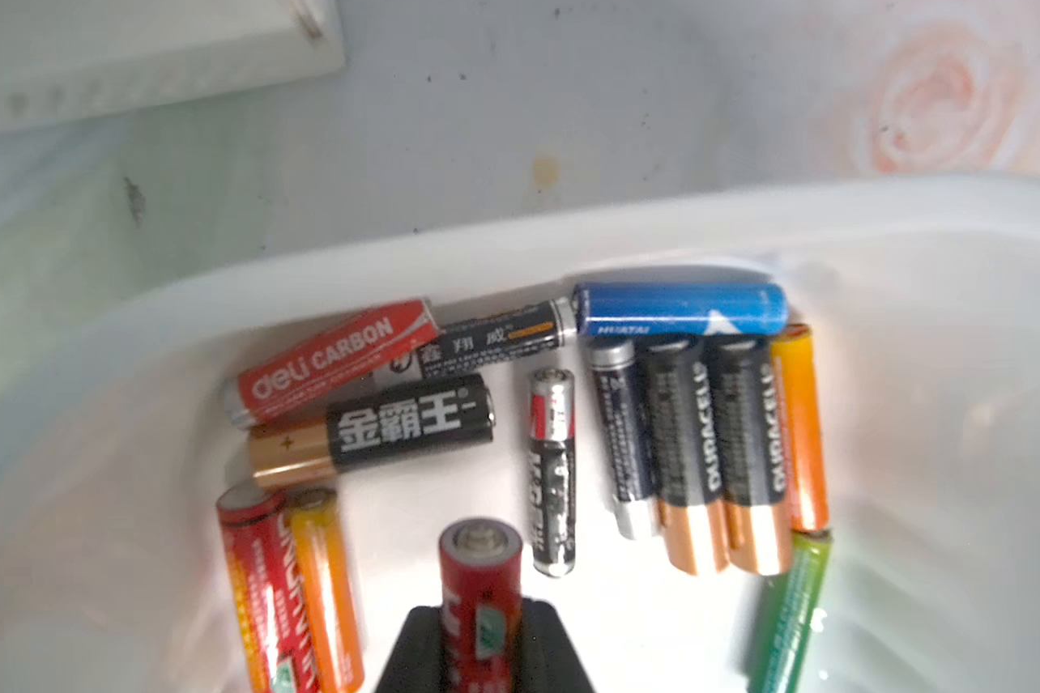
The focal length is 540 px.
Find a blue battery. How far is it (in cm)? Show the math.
Location: (618, 309)
Edges: (576, 309), (788, 309)
Apparent size = 788 - 576 = 212 px
True size ≈ 4.3 cm
Depth = focal length × true size / apparent size = 540 × 4.3 / 212 = 11.0 cm
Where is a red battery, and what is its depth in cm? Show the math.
Location: (483, 545)
Edges: (443, 635), (517, 635)
Apparent size = 517 - 443 = 74 px
True size ≈ 1.1 cm
Depth = focal length × true size / apparent size = 540 × 1.1 / 74 = 8.0 cm
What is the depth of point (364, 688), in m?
0.123
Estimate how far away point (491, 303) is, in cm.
11.4
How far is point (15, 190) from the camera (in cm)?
10.7
